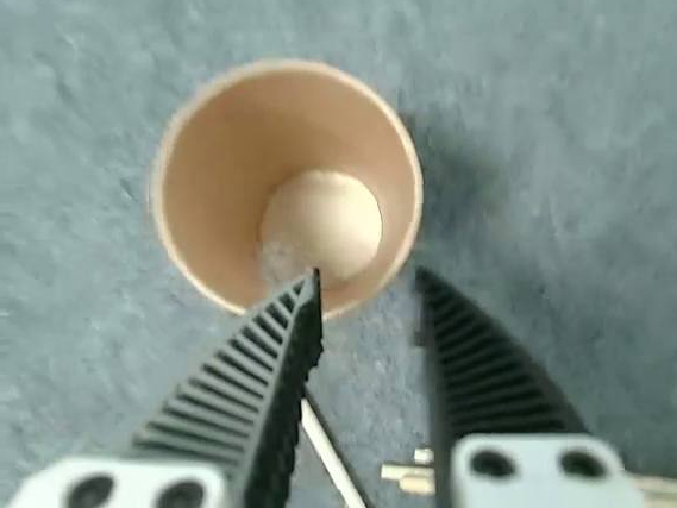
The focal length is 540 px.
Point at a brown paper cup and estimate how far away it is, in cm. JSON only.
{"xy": [288, 174], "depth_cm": 22.6}
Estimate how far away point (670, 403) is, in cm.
21.5
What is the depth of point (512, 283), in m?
0.223
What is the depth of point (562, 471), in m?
0.074
